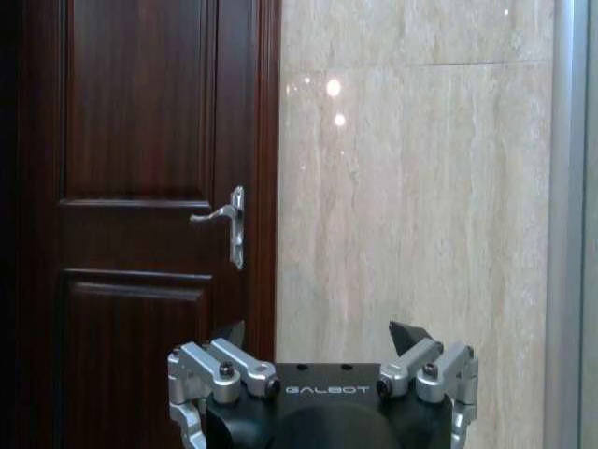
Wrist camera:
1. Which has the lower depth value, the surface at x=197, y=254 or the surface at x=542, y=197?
the surface at x=542, y=197
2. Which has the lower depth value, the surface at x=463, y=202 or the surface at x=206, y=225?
the surface at x=463, y=202
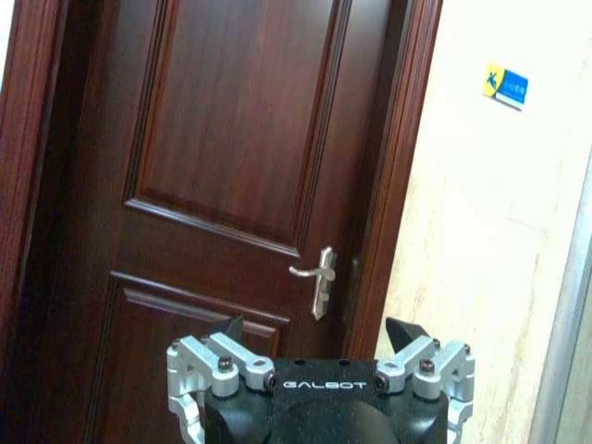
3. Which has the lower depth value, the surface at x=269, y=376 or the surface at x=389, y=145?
the surface at x=269, y=376
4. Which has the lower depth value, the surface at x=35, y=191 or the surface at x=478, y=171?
the surface at x=35, y=191
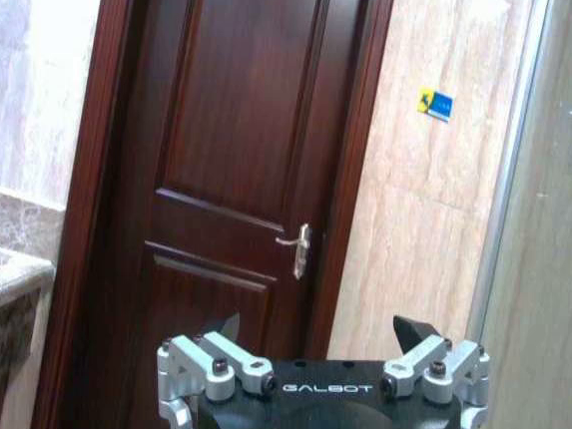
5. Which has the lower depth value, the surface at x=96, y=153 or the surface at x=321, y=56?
the surface at x=96, y=153
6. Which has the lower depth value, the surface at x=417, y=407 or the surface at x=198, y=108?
the surface at x=417, y=407
